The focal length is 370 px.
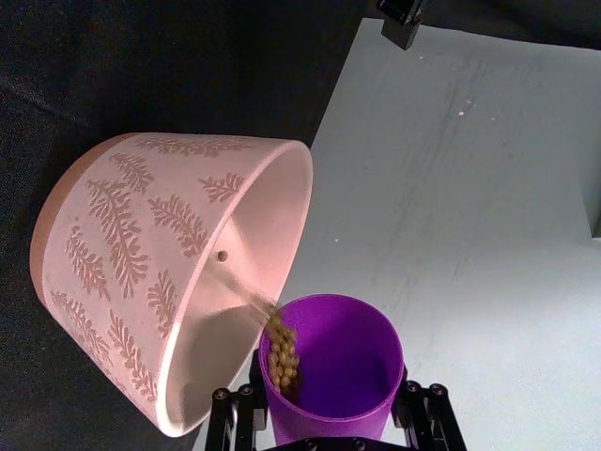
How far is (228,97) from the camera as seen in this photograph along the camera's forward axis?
24.0 cm

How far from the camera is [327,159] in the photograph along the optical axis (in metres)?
0.763

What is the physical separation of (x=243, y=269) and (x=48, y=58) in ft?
0.469

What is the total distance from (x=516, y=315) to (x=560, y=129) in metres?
0.358

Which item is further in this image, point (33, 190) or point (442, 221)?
point (442, 221)

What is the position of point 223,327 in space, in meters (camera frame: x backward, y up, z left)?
(-0.215, -0.059, 0.044)

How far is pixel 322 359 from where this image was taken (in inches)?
6.63

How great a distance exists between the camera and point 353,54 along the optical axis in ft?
2.532

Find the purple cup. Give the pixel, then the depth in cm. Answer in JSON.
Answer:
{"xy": [343, 371], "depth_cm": 16.7}

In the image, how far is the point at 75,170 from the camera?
0.142 m

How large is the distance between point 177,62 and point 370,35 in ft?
2.297

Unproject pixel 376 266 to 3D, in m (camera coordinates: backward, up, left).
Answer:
(-0.727, -0.079, -0.150)

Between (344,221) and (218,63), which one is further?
(344,221)

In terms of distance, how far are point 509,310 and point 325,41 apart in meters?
0.583

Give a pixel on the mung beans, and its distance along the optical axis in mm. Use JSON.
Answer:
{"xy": [280, 350], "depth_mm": 156}

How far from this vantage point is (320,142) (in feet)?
2.522

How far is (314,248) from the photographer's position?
0.752 m

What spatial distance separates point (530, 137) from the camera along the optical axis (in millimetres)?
695

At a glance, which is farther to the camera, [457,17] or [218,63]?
[457,17]

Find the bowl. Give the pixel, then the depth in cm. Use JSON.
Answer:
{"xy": [123, 236], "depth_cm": 11.9}
